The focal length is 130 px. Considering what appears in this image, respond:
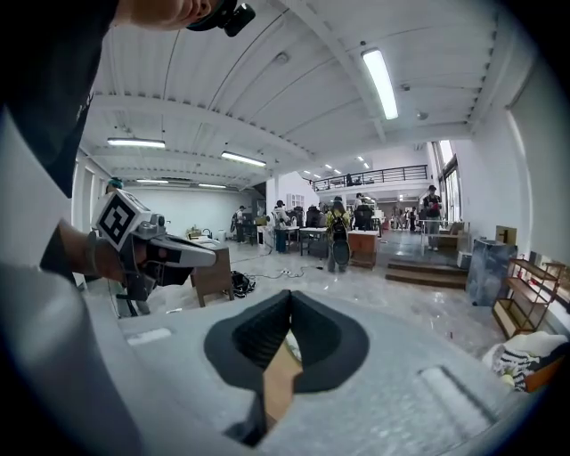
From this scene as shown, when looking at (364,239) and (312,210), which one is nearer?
(364,239)

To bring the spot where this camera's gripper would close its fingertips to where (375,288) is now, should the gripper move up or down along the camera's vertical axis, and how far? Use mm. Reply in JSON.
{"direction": "down", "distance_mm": 964}

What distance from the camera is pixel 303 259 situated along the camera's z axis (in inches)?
132.00

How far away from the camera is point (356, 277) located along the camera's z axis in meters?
2.230

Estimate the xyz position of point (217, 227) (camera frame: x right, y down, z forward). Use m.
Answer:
(-2.868, 0.149, 5.047)

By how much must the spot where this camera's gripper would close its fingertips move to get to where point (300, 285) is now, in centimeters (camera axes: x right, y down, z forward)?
(20.0, 97.1, 200.5)

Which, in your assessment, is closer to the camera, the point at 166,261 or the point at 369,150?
the point at 166,261

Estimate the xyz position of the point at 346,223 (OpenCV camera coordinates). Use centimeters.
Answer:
(106.7, 0.3, 236.2)

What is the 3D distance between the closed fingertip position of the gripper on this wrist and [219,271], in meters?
1.726

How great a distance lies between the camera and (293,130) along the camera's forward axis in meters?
2.369

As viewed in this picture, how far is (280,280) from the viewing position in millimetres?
2298

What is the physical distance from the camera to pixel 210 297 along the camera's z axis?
1605 mm

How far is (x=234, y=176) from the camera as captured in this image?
183.95 inches

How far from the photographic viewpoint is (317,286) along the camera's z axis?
6.742 feet

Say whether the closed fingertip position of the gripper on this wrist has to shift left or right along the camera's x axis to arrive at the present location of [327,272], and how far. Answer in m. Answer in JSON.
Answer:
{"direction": "right", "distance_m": 0.773}

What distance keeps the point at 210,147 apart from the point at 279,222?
2.616m

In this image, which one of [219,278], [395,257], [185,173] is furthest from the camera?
[185,173]

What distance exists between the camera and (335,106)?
5.387ft

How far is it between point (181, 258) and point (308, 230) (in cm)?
346.8

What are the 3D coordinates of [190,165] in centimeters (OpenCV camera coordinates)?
(-296.1, -176.0, 331.5)

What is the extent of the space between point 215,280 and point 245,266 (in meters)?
1.452

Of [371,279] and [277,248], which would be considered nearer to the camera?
[371,279]

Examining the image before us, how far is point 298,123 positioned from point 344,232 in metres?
2.166

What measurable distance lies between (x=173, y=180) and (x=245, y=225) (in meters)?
3.212

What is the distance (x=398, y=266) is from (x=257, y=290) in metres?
2.606

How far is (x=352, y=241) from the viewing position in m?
2.748

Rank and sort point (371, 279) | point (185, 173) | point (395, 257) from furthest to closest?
point (185, 173) > point (395, 257) > point (371, 279)
